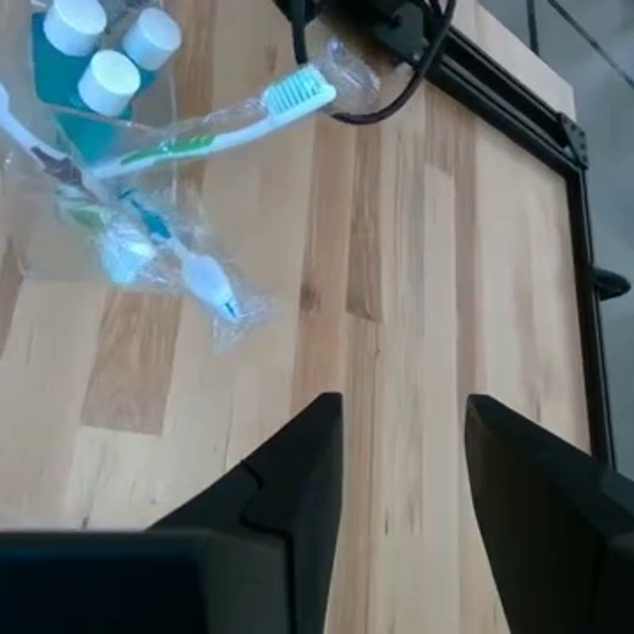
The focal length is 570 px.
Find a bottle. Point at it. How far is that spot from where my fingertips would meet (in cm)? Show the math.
Where the fingertips would meet: at (405, 416), depth ≈ 10.9 cm
Bottle: at (152, 37), depth ≈ 27.5 cm
Forward = object depth - fingertip depth = 27.5 - 10.9 = 16.6 cm
Right of the fingertips ≈ -10.7 cm
Down from the fingertips ≈ -15.5 cm
Straight-line distance = √(forward² + right² + down²) = √(16.6² + (-10.7)² + (-15.5)²) = 25.1 cm
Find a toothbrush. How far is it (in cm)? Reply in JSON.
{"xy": [302, 94], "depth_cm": 22.3}
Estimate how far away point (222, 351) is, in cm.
37.2
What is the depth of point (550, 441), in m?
0.083
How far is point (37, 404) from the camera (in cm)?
29.4
